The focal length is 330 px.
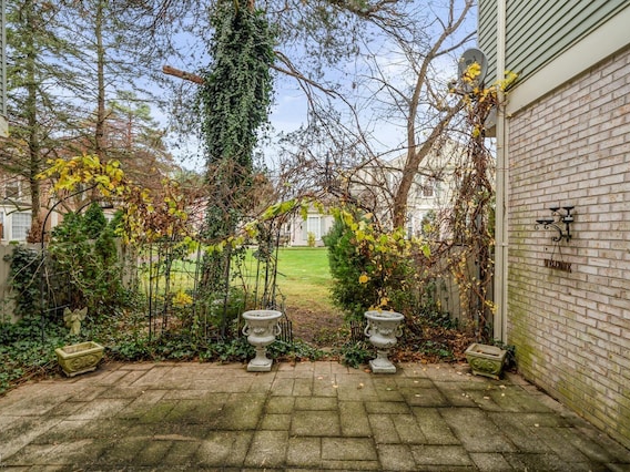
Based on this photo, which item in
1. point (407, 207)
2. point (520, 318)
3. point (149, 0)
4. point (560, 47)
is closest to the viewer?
point (560, 47)

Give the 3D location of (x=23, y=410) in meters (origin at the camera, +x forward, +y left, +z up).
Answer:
(2.74, 2.38, -1.43)

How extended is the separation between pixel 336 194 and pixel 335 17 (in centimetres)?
402

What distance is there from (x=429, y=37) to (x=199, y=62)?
424 cm

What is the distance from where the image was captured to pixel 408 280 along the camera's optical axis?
13.7ft

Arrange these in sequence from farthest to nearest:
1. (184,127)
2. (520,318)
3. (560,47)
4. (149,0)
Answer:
(184,127), (149,0), (520,318), (560,47)

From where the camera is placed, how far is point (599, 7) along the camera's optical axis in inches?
94.2

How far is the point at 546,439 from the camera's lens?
7.38 feet

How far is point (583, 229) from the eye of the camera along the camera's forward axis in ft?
8.34

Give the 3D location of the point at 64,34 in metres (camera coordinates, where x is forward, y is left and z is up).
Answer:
(7.44, 5.57, 4.49)

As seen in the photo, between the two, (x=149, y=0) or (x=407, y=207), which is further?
(x=149, y=0)

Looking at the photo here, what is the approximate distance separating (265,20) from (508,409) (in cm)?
582

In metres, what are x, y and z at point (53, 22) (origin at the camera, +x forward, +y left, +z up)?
(6.28, 4.90, 4.02)

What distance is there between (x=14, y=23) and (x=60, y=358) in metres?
7.69

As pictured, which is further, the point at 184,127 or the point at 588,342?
the point at 184,127

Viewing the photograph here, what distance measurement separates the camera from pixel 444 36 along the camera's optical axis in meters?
6.59

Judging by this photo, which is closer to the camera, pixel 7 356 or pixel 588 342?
pixel 588 342

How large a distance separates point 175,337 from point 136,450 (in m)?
1.97

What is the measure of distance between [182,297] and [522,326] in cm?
380

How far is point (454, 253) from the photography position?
4.27m

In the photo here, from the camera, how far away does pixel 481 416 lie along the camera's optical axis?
2.59 meters

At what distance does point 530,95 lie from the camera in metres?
3.18

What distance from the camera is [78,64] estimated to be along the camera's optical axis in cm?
777
